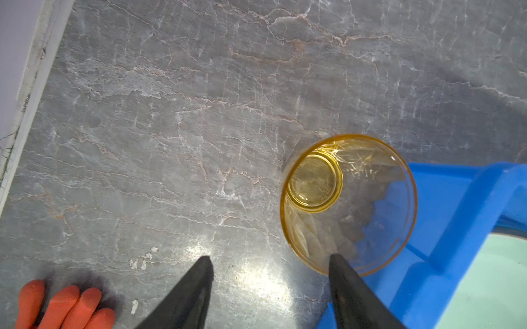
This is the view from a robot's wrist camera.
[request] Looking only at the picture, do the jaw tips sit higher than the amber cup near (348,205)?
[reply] No.
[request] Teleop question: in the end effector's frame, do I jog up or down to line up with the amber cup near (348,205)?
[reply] It's down in the gripper's frame.
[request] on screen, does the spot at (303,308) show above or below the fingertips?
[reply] The spot at (303,308) appears below the fingertips in the photo.
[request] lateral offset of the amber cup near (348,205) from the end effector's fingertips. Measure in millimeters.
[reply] Best guess: 89 mm right.
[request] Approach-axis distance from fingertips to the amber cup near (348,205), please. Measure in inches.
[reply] 4 in in the pointing direction.
